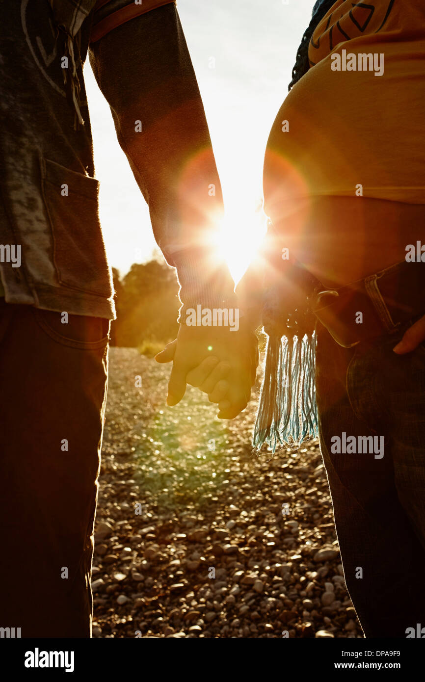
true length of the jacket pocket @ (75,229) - 7.1 inches
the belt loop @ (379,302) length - 3.2 inches
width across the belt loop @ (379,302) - 0.6 inches
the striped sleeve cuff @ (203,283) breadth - 3.3 inches
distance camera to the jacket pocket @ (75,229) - 32.4 inches
